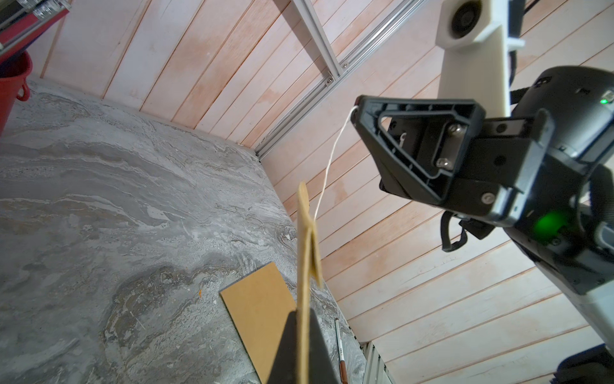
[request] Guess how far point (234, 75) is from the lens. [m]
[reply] I'd say 0.534 m.
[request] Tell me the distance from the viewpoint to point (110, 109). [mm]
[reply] Looks like 383 mm.
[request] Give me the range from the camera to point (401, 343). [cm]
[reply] 65.4 cm or so.
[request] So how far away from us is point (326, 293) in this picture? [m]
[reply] Point (326, 293) sits about 0.629 m away.
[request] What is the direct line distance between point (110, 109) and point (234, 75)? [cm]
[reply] Estimated: 26.7 cm.
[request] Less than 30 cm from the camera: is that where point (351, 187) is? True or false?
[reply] False
